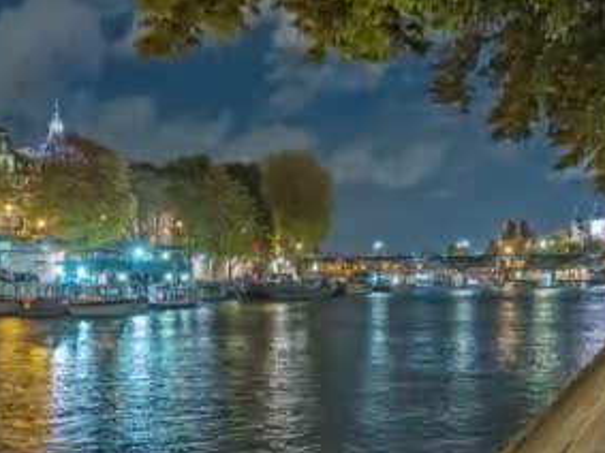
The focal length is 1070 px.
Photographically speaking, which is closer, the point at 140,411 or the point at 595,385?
the point at 595,385

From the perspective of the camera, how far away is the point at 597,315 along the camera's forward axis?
7266 centimetres

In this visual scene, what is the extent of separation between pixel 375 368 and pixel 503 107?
1962 cm

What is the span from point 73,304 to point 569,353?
146 ft

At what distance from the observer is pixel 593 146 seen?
14.5 meters

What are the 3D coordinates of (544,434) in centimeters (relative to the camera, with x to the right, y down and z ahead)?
(304, 263, 1360)

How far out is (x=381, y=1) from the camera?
7.26 meters

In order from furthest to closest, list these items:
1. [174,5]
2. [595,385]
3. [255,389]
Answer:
[255,389], [595,385], [174,5]

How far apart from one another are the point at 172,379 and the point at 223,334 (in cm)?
2218

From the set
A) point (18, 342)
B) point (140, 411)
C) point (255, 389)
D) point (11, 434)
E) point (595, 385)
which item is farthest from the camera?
point (18, 342)

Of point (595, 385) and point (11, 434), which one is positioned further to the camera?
point (11, 434)

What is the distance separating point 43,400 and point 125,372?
23.6 ft

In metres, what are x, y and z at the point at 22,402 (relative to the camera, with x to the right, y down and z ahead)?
(-6.43, 4.05, 24.18)

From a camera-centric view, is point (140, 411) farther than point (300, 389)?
No

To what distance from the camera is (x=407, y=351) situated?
4096cm

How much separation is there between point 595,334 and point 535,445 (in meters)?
38.9

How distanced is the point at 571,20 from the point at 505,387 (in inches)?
705

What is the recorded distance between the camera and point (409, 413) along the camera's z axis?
22656 millimetres

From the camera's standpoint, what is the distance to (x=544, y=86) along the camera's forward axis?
41.5 ft

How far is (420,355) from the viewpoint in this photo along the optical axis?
3875 centimetres

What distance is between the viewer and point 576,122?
1372cm

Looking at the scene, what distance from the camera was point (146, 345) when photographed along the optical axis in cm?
4472

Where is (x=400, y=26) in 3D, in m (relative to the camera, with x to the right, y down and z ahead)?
(0.88, -1.80, 9.62)
